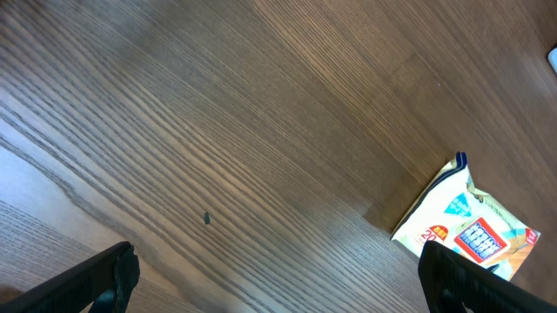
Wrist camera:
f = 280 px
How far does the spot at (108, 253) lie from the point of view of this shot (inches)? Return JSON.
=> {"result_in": 3.2}
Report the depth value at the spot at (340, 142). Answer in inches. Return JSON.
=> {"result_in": 12.2}
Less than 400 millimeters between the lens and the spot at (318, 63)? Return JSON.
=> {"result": true}
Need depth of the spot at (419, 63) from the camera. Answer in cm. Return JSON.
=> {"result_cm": 32.0}
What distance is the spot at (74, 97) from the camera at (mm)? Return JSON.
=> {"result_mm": 240}
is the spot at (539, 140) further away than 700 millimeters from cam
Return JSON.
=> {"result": false}
